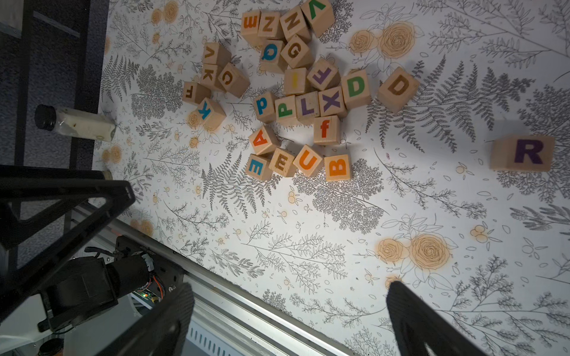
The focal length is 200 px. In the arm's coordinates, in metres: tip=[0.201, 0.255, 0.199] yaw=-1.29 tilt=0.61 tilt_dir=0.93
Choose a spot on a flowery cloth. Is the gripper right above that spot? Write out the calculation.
Flowery cloth: pixel (432, 221)
Where the gripper would land: (342, 221)
Offset right in the image ≈ 0.101 m
Offset up in the image ≈ 0.007 m
Image right, in the arm's axes = (cos(yaw), sin(yaw)) = (cos(-1.29), sin(-1.29)) = (0.277, -0.961)
Image up, in the arm's axes = (-sin(yaw), cos(yaw)) = (0.961, 0.277)
Move = offset right × image right + offset up × image up = 0.101 × (0.277, -0.961) + 0.007 × (0.961, 0.277) = (0.035, -0.095) m
Goal = tip + move = (0.201, 0.255) + (0.035, -0.095) = (0.236, 0.160) m
Distance to move = √(0.035² + (-0.095)²) = 0.101 m
Lined up (within 0.02 m)? 0.101 ≥ 0.02, so no
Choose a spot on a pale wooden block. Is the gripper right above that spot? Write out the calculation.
Pale wooden block: pixel (337, 163)
Where the gripper would land: (342, 221)
Offset right in the image ≈ -0.003 m
Offset up in the image ≈ 0.070 m
Image right, in the arm's axes = (cos(yaw), sin(yaw)) = (cos(-1.29), sin(-1.29)) = (0.277, -0.961)
Image up, in the arm's axes = (-sin(yaw), cos(yaw)) = (0.961, 0.277)
Move = offset right × image right + offset up × image up = -0.003 × (0.277, -0.961) + 0.070 × (0.961, 0.277) = (0.066, 0.022) m
Goal = tip + move = (0.201, 0.255) + (0.066, 0.022) = (0.267, 0.277) m
Distance to move = √(0.066² + 0.022²) = 0.070 m
Lined up (within 0.02 m)? 0.070 ≥ 0.02, so no
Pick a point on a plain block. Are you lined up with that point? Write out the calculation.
Plain block: pixel (325, 125)
Where the gripper would land: (342, 221)
Offset right in the image ≈ -0.017 m
Offset up in the image ≈ 0.114 m
Image right, in the arm's axes = (cos(yaw), sin(yaw)) = (cos(-1.29), sin(-1.29)) = (0.277, -0.961)
Image up, in the arm's axes = (-sin(yaw), cos(yaw)) = (0.961, 0.277)
Move = offset right × image right + offset up × image up = -0.017 × (0.277, -0.961) + 0.114 × (0.961, 0.277) = (0.105, 0.048) m
Goal = tip + move = (0.201, 0.255) + (0.105, 0.048) = (0.306, 0.303) m
Distance to move = √(0.105² + 0.048²) = 0.115 m
Lined up (within 0.02 m)? 0.115 ≥ 0.02, so no
